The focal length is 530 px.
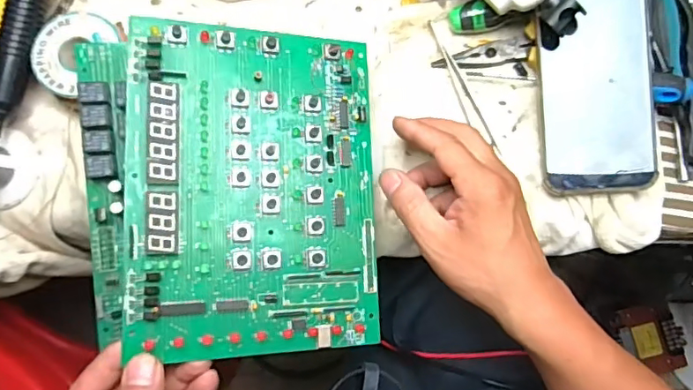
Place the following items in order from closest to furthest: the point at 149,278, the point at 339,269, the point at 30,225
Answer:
the point at 149,278 < the point at 339,269 < the point at 30,225

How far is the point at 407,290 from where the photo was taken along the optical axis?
475mm

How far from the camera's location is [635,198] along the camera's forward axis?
1.255 ft

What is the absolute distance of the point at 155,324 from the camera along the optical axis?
33.0 cm

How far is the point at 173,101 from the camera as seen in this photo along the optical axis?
34.4cm

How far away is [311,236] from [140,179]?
112 millimetres

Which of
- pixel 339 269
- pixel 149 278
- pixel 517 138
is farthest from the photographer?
pixel 517 138

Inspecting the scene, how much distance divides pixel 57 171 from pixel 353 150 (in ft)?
0.796

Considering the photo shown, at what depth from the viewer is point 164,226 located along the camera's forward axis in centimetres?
33.1

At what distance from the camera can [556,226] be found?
391 mm

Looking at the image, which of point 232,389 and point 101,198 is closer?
point 101,198

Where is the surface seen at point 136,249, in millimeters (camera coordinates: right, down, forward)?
(-126, 33, 332)

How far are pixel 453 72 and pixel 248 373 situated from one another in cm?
82.8

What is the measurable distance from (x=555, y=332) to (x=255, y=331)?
0.629 ft

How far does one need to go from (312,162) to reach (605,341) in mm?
227

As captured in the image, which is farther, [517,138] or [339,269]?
[517,138]

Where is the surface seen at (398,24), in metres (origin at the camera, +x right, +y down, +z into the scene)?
(0.043, -0.136, 0.422)

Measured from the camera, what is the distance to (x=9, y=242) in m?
0.453

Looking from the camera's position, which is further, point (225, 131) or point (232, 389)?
point (232, 389)

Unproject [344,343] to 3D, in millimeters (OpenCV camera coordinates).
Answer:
(0, 101, 356)

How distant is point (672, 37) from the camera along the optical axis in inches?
15.47

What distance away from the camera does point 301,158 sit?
1.209 ft

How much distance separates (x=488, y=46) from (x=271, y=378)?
2.752 feet
